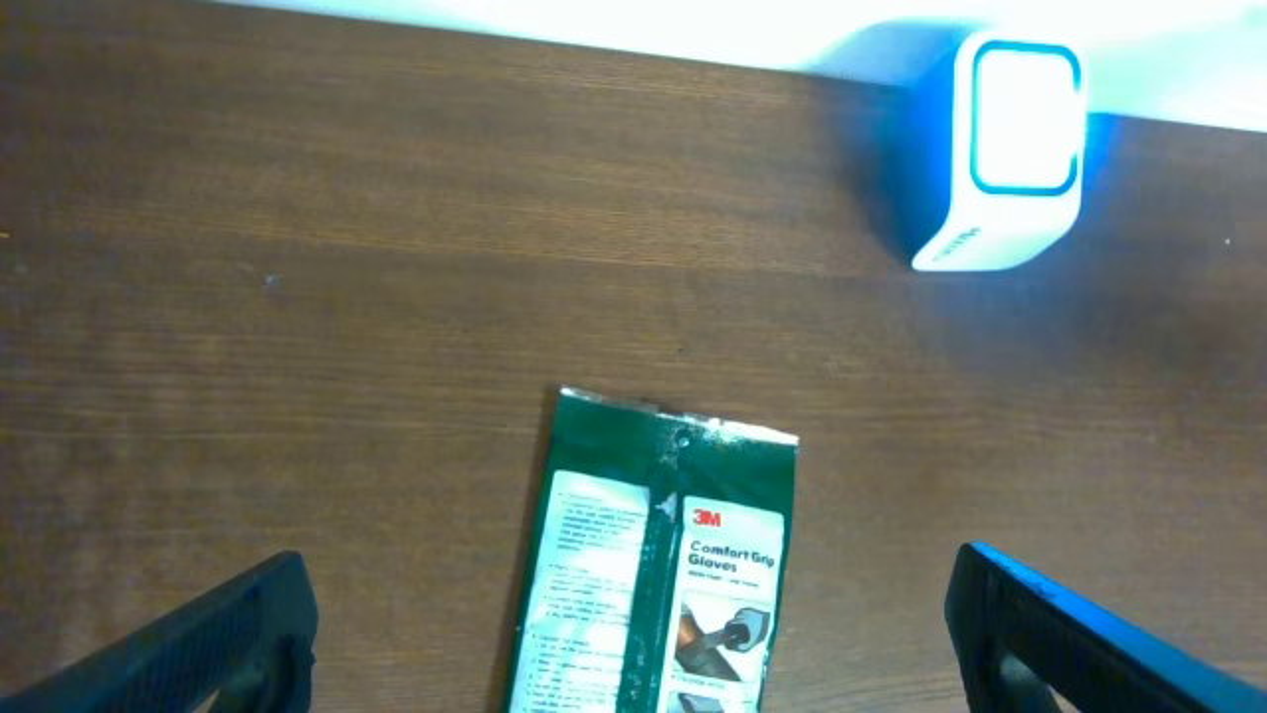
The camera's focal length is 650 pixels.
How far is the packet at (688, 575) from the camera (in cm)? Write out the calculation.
Real span ~ 13.4 cm
Opposite edges: (532, 548), (779, 592)
Span in pixels = sqrt((779 - 532)**2 + (592 - 548)**2) = 251 px
Distance from the camera = focal length * real span / span in pixels = 650 * 13.4 / 251 = 34.7 cm
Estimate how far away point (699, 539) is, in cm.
34.5
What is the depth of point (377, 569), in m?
0.313
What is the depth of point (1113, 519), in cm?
40.3
